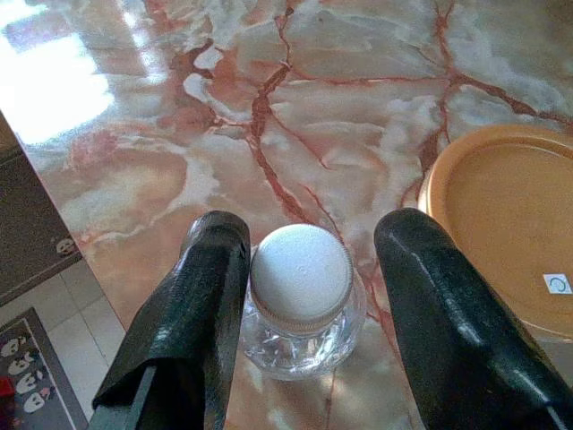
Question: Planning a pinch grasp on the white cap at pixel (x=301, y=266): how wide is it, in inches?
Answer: 1.1 inches

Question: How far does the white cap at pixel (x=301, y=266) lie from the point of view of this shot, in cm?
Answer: 9.7 centimetres

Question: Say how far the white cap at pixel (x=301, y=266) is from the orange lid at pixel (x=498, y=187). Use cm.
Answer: 15.0 centimetres

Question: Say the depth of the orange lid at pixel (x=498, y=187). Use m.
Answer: 0.195 metres

